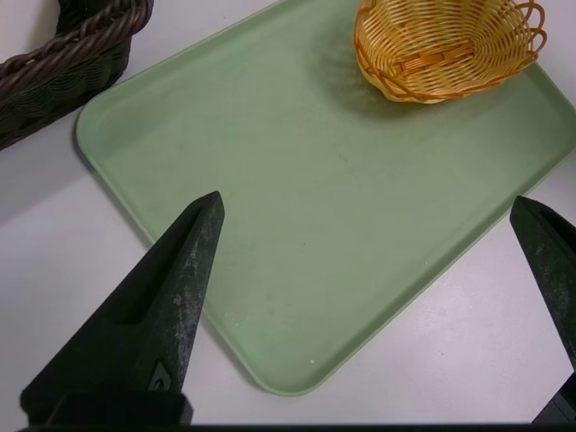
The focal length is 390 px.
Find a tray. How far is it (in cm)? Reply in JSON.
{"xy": [367, 183], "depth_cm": 32.6}
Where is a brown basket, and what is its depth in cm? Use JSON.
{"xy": [441, 48], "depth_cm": 35.4}
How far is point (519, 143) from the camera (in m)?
0.37
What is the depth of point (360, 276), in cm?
30.7
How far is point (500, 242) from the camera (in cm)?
34.2
